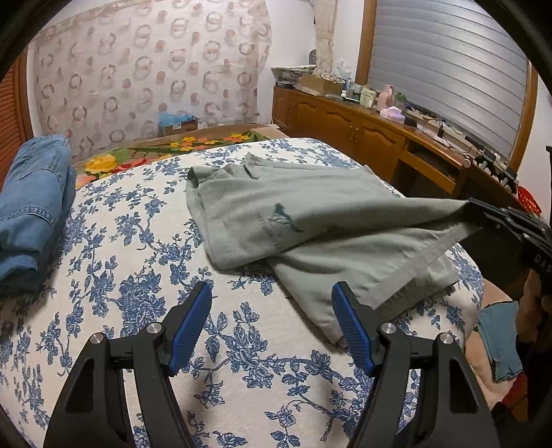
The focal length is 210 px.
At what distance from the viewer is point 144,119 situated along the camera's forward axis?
1.51 m

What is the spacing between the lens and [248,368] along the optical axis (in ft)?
0.42

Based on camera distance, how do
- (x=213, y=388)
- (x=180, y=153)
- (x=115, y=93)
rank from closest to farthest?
(x=213, y=388)
(x=180, y=153)
(x=115, y=93)

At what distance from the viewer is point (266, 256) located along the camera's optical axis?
19.8 cm

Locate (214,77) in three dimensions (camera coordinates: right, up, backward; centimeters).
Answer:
(-55.4, 136.4, -160.2)

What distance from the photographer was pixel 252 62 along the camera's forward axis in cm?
165.3

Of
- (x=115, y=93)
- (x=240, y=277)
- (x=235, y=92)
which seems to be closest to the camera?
(x=240, y=277)

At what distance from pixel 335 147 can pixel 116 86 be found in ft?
6.38

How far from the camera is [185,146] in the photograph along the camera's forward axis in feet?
3.63

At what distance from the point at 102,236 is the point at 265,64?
2226 millimetres

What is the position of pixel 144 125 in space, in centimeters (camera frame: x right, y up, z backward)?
(-117.6, 90.5, -154.1)

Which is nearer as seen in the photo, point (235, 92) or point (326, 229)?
point (326, 229)

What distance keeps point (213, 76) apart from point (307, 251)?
2061 millimetres

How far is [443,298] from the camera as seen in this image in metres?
0.18

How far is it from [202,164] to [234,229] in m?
0.19

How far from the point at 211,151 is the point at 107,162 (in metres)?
0.97

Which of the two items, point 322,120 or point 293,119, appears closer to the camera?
point 322,120

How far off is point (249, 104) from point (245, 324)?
2.21 m

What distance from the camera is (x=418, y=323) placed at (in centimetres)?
15.9

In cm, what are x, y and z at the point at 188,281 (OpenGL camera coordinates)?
(-7.7, -5.1, -17.6)

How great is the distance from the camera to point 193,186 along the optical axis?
28.8cm

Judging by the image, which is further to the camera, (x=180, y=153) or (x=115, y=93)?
(x=115, y=93)

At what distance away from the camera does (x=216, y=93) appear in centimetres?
171.1
